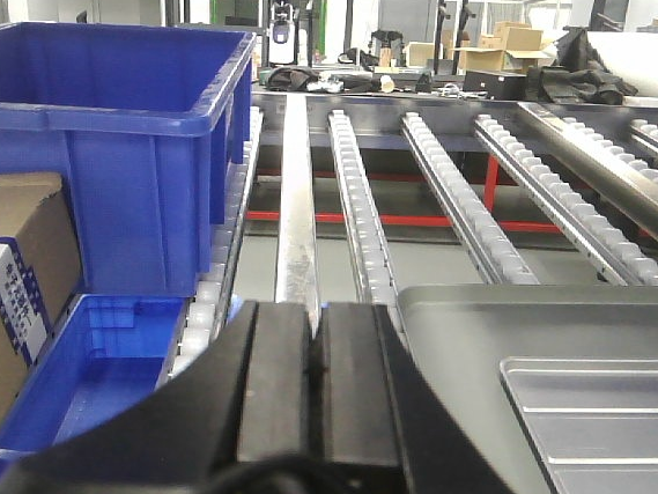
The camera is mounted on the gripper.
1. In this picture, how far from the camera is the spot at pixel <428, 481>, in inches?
About 2.7 in.
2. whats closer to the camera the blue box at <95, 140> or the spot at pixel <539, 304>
The blue box at <95, 140> is closest.
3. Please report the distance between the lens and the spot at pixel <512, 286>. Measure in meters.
0.505 m.
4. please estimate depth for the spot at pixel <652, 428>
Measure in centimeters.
Estimated at 39.5 cm.
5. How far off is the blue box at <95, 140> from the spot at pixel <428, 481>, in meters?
Straight line: 0.407 m.
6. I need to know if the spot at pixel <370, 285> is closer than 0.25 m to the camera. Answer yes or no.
No.
